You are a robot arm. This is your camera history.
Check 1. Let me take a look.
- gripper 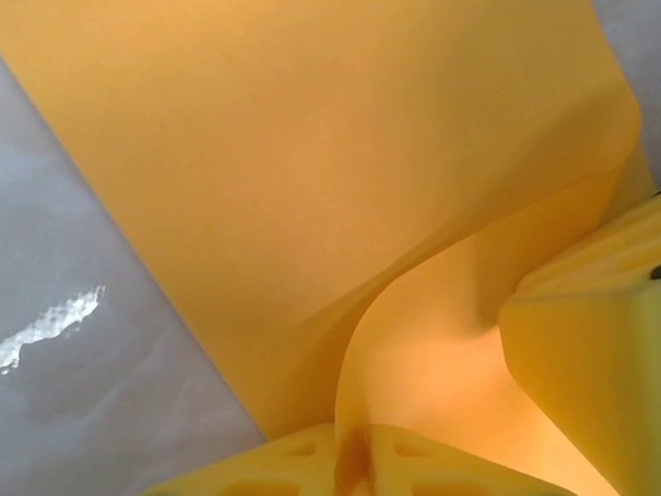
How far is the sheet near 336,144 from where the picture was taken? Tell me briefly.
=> Roughly 86 mm.
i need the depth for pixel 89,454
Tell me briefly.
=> About 81 mm.
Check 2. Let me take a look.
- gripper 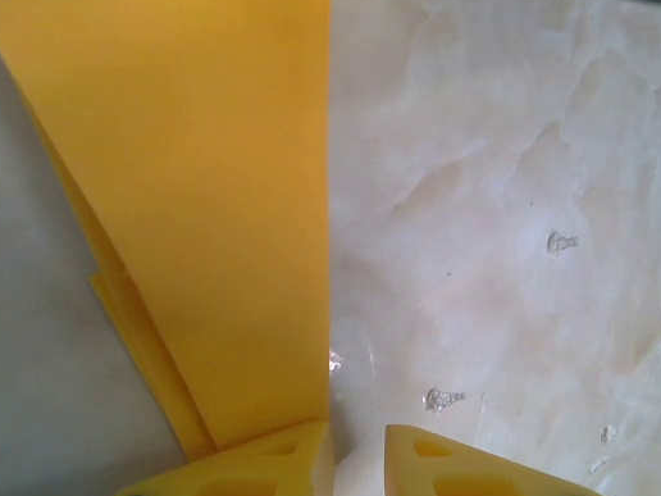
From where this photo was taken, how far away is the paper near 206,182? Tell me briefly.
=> 76 mm from the camera.
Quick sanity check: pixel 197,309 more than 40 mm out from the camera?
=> Yes.
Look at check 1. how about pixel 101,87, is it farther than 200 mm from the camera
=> No.
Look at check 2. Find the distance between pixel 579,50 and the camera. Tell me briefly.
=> It's roughly 126 mm from the lens.
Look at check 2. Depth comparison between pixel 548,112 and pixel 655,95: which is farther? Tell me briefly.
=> Pixel 655,95, by depth.
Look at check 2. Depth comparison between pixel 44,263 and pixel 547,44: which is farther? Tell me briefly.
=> Pixel 547,44, it's more distant.
